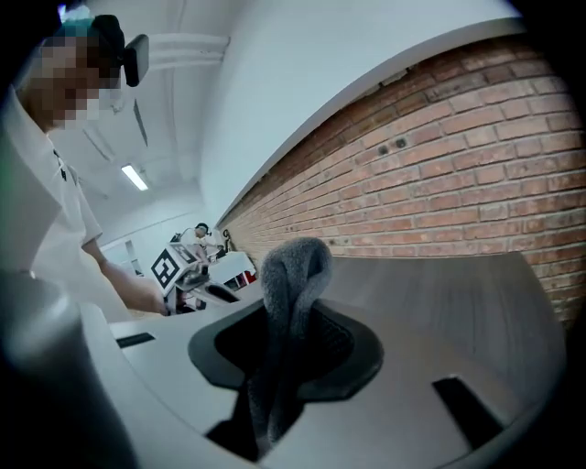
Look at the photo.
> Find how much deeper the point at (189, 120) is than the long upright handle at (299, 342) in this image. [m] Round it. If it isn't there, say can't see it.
can't see it
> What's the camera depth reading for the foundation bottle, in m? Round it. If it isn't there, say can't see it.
can't see it
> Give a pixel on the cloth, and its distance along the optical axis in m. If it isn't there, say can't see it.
(291, 274), 0.1 m
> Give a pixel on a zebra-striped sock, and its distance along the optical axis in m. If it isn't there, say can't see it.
can't see it
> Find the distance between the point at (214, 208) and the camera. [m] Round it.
Estimated at 2.6 m.
